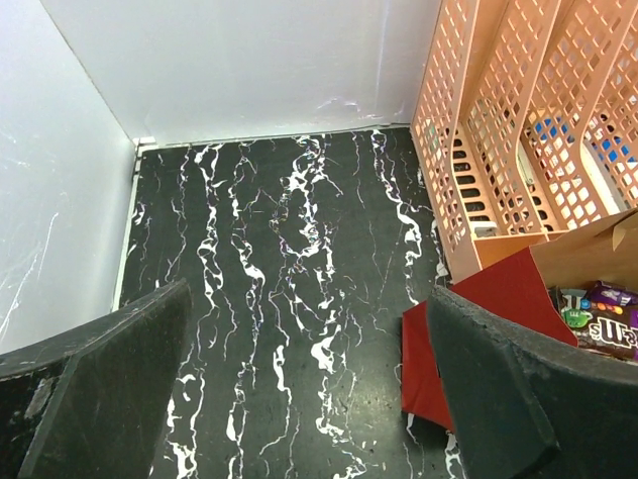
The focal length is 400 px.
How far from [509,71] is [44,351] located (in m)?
0.54

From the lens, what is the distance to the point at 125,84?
1.806 ft

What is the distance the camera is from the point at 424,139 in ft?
1.90

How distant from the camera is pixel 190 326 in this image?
48.7cm

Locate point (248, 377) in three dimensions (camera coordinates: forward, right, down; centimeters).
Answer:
(45.7, -8.2, 16.0)

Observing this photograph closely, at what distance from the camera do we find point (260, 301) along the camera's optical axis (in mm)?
502

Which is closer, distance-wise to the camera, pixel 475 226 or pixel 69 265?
pixel 69 265

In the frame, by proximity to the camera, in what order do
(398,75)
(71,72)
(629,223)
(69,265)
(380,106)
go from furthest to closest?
(380,106), (398,75), (71,72), (69,265), (629,223)

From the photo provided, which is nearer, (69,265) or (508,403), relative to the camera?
(508,403)

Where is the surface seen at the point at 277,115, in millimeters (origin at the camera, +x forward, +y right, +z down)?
(625, -66, -195)

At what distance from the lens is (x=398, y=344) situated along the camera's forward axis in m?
0.47

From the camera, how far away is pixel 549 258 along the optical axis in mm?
332

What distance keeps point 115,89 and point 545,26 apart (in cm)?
54.3

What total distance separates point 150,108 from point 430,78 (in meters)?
0.41

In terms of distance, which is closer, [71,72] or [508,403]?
[508,403]

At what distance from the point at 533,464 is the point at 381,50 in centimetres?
56.3

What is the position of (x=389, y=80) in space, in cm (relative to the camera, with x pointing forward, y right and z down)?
(59.2, 10.4, -23.7)

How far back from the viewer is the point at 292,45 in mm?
529

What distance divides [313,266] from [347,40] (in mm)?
305

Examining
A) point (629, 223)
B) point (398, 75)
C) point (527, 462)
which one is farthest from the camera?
point (398, 75)

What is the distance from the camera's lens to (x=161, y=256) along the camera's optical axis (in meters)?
0.54

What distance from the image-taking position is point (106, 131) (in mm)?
567

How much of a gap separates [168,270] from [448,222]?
0.38 metres
